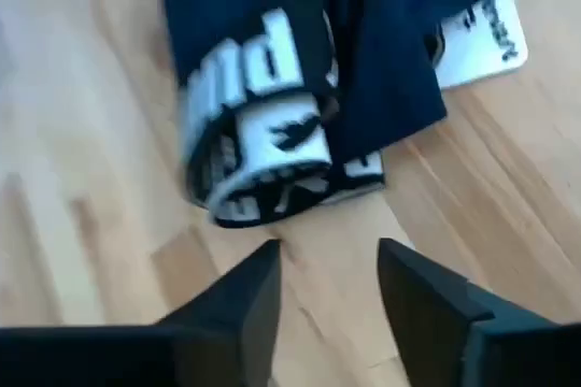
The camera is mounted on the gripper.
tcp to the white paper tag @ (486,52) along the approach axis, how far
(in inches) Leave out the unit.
2.0
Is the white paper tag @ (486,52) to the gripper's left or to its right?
right
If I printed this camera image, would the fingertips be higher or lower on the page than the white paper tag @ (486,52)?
lower
